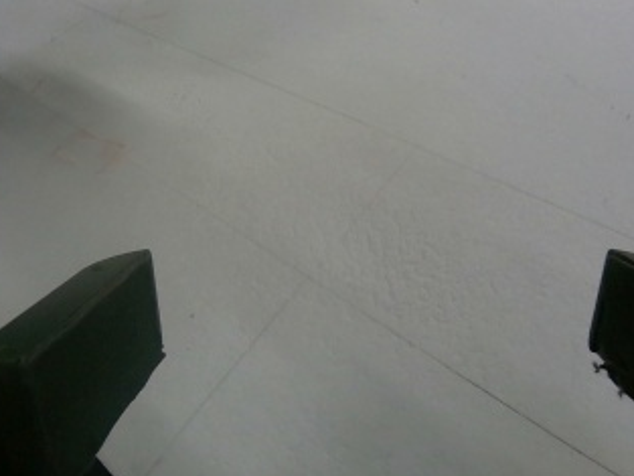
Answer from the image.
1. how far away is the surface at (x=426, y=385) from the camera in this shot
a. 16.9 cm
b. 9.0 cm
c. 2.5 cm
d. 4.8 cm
a.
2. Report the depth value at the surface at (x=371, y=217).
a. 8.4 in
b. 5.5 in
a.
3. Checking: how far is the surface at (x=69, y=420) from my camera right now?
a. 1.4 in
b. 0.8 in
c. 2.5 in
c.
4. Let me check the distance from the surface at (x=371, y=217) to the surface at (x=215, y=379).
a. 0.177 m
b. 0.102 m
b.
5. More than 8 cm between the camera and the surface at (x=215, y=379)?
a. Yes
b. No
a.
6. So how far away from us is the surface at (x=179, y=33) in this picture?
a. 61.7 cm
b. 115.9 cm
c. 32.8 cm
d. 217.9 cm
c.
